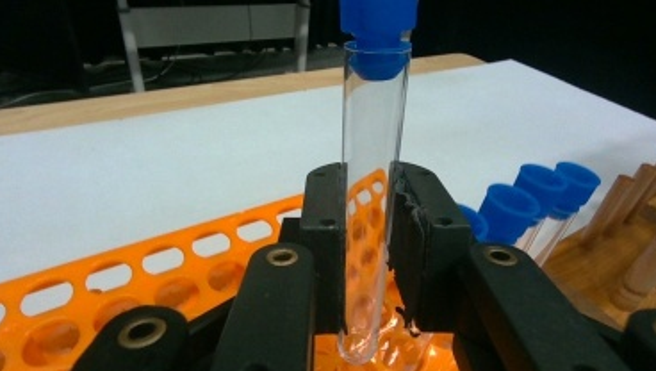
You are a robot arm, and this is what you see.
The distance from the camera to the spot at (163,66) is 195.6 cm.
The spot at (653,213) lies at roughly 18.9 cm from the camera.
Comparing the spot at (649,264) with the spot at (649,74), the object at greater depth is the spot at (649,74).
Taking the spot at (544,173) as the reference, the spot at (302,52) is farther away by 171.4 cm.
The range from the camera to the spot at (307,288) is 6.3 cm.
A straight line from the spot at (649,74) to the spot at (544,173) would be 99.1 cm long.
